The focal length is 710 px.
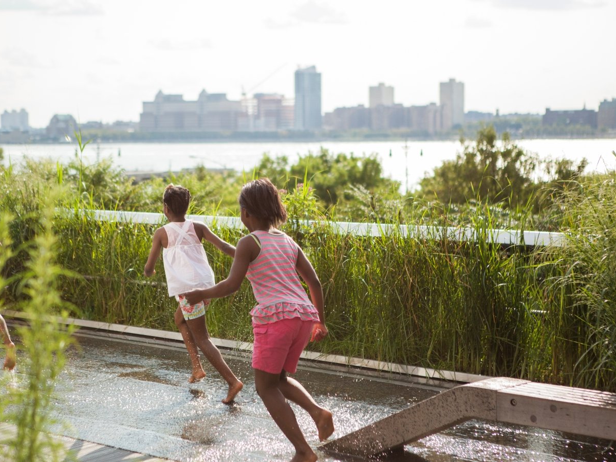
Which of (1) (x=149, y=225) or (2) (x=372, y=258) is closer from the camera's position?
(2) (x=372, y=258)

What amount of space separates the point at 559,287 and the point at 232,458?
250 cm

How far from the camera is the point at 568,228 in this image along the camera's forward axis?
187 inches

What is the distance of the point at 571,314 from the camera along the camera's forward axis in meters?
4.85

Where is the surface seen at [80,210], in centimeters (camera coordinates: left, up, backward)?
(252, 23, -783)

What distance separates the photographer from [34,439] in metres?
1.87

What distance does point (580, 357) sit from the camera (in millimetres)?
4591

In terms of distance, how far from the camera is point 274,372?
370 cm

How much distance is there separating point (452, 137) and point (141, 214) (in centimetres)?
5834

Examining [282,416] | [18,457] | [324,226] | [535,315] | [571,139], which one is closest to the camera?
[18,457]

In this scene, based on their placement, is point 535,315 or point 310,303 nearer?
point 310,303

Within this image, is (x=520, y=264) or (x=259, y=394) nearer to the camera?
(x=259, y=394)

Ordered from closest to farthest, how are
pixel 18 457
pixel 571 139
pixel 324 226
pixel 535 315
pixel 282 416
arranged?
pixel 18 457
pixel 282 416
pixel 535 315
pixel 324 226
pixel 571 139

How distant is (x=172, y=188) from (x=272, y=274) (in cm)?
158

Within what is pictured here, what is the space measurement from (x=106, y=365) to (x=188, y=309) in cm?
139

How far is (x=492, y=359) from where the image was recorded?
537 cm

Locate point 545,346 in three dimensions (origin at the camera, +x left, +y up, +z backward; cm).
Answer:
(-172, -84, -511)

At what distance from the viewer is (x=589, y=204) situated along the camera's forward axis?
180 inches

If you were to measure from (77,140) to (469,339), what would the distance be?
5.60m

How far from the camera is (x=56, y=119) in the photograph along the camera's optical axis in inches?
3085

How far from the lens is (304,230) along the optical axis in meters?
6.54

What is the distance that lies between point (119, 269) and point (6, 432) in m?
3.45

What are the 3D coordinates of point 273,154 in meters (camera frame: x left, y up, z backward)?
(3.95, 8.60, -79.87)
